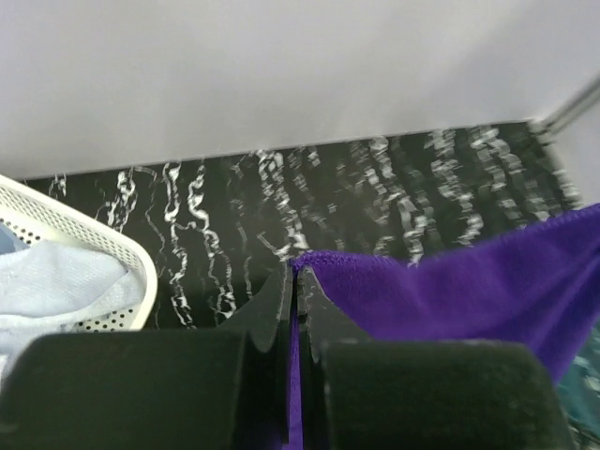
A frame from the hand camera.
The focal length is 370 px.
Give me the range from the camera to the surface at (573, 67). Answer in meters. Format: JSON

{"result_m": 0.655}

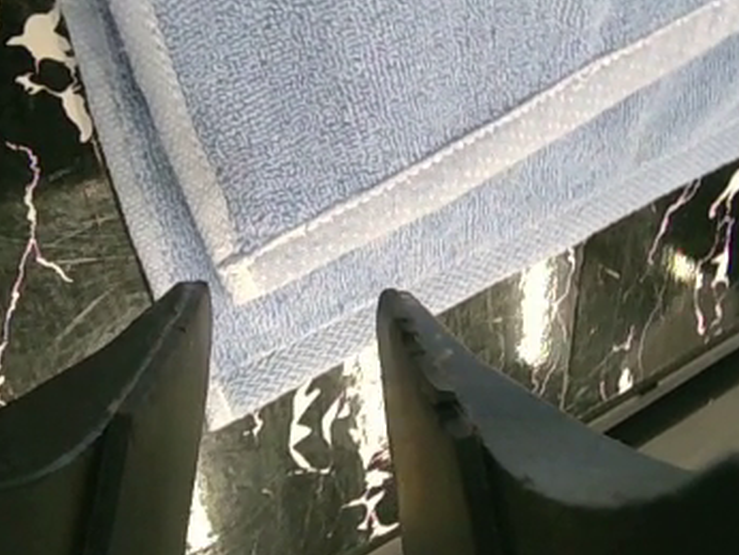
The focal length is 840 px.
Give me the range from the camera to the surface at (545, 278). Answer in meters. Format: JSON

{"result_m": 0.267}

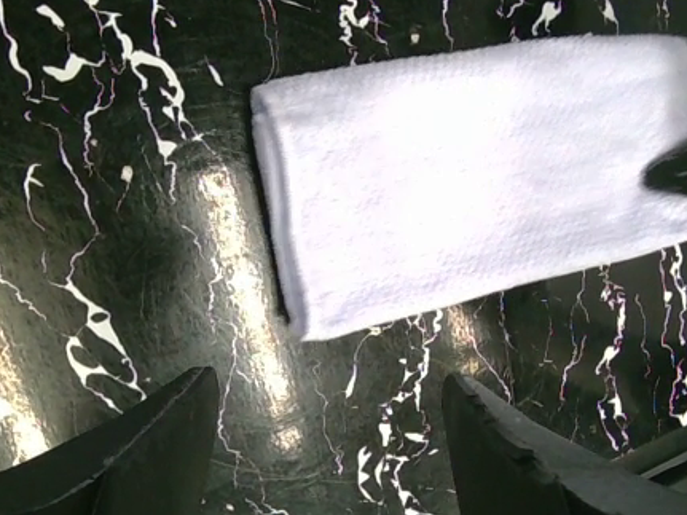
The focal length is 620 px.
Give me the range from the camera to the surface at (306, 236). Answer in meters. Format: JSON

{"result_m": 0.290}

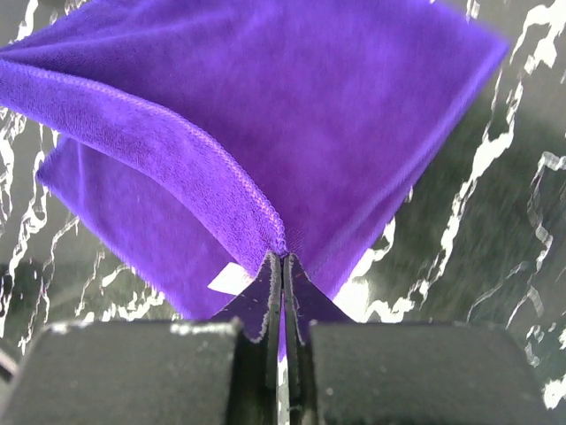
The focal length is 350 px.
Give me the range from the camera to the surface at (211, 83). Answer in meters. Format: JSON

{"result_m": 0.271}

